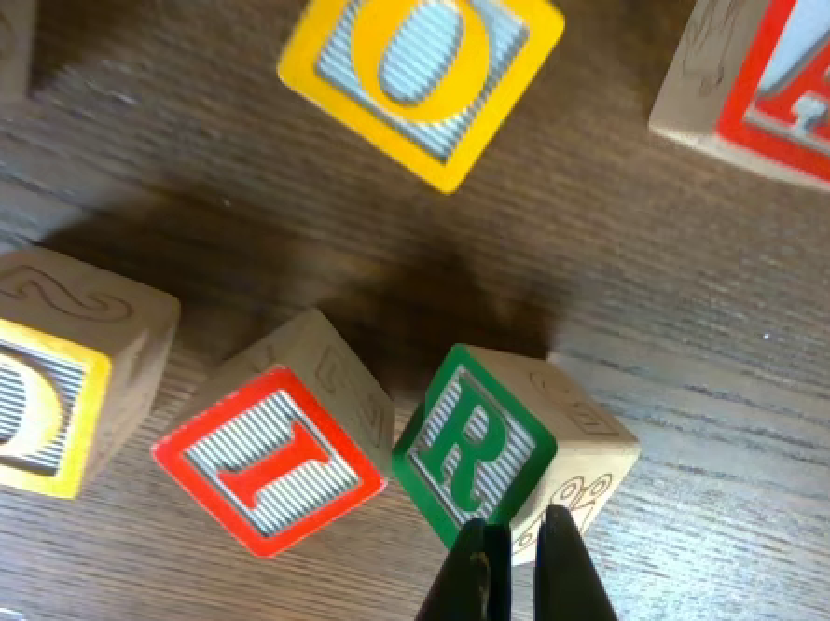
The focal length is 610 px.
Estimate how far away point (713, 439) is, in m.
0.149
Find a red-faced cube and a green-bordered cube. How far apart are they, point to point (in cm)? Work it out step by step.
Red-faced cube: at (265, 455), depth: about 10.4 cm
Green-bordered cube: at (513, 446), depth: about 10.1 cm
Gap in the image plane: about 4.3 cm
Depth gap = 10.4 - 10.1 = 0.3 cm
Distance = sqrt(gap in the image plane^2 + depth gap^2) = sqrt(4.3^2 + 0.3^2) = 4.3 cm
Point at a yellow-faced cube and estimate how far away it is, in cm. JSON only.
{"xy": [38, 336], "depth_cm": 9.2}
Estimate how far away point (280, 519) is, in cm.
10.9
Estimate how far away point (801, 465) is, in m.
0.155
